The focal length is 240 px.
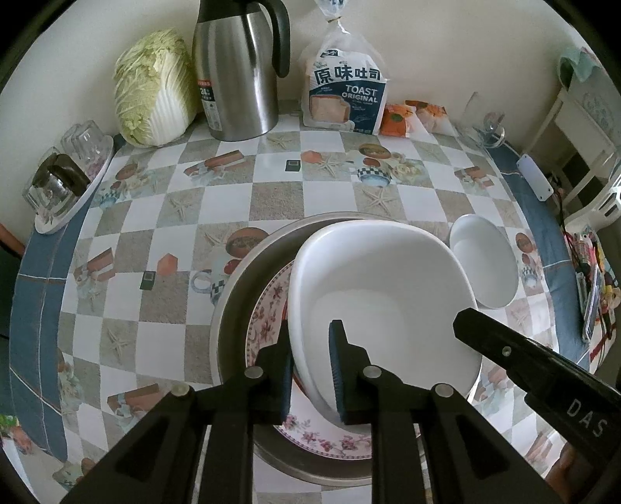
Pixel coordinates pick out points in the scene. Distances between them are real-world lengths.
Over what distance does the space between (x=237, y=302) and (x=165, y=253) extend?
0.152m

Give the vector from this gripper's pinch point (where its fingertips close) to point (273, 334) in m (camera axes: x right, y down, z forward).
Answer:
(-0.029, 0.021, 0.056)

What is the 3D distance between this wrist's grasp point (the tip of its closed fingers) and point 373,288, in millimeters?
55

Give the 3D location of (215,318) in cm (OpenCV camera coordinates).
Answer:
(-7.1, 4.0, 16.7)

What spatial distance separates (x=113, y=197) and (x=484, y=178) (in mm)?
674

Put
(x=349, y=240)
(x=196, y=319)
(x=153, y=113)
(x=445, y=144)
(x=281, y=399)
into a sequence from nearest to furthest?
1. (x=281, y=399)
2. (x=349, y=240)
3. (x=196, y=319)
4. (x=153, y=113)
5. (x=445, y=144)

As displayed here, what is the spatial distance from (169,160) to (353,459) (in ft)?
1.515

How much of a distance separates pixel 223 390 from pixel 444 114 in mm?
560

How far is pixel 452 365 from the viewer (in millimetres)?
119

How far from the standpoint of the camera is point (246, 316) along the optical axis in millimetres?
172

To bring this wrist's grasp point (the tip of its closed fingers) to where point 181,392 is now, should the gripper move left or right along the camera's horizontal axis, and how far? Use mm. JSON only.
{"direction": "left", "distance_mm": 43}

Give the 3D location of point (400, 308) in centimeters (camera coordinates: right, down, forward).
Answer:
(6.3, 2.9, 15.5)

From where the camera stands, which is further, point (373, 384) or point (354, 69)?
point (354, 69)

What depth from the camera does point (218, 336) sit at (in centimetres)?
16.2

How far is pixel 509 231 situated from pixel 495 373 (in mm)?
238

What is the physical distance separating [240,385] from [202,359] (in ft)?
0.565

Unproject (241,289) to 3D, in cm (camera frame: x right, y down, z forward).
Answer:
(-5.3, 1.8, 18.0)

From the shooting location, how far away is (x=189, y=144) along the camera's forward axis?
0.339m

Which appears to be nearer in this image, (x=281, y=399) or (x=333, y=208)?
(x=281, y=399)

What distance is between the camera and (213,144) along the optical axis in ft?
1.111

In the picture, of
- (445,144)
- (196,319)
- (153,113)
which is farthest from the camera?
(445,144)

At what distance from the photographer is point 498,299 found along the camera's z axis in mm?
208

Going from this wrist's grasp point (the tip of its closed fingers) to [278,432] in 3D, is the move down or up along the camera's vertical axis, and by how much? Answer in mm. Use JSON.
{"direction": "down", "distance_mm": 85}

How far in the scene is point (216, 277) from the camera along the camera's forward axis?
0.813 feet

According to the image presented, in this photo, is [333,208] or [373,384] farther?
[333,208]

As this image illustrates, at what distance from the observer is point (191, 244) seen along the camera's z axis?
0.859 feet

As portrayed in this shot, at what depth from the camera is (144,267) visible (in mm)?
247
